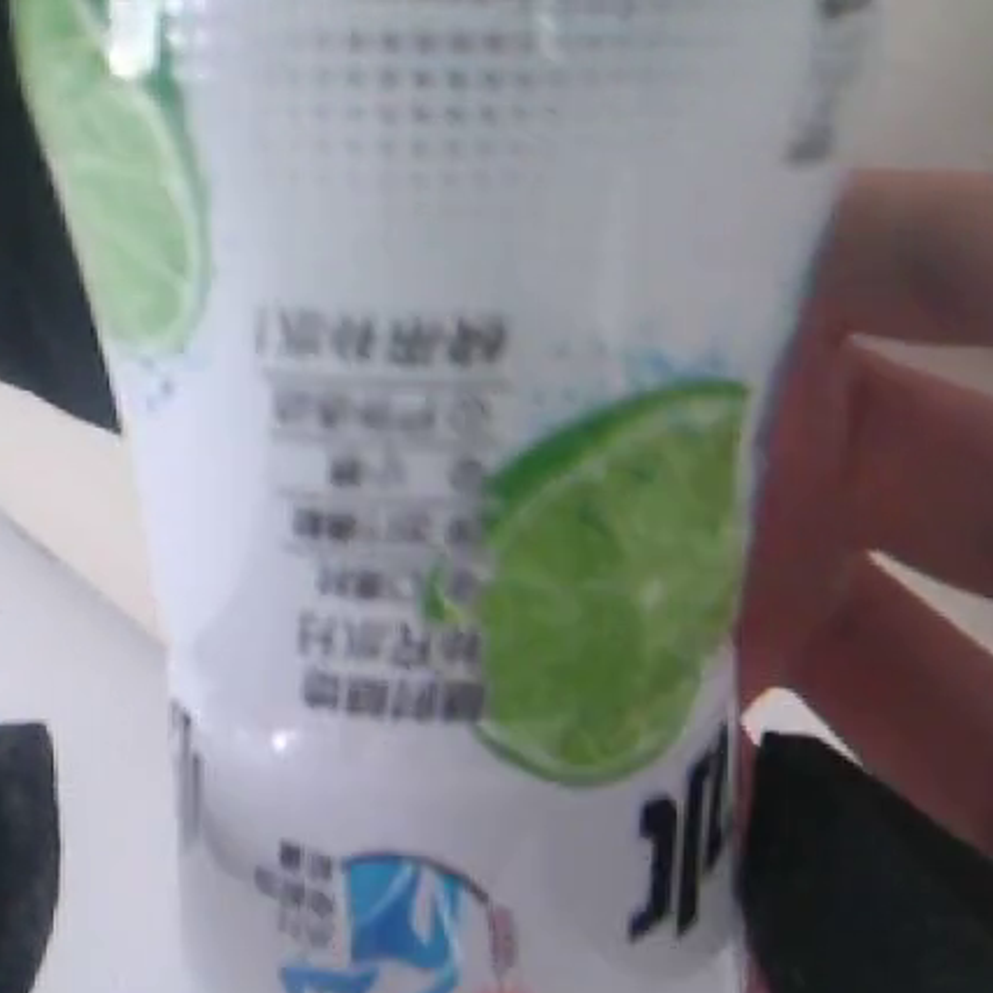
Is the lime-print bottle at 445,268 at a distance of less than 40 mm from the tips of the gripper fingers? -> no
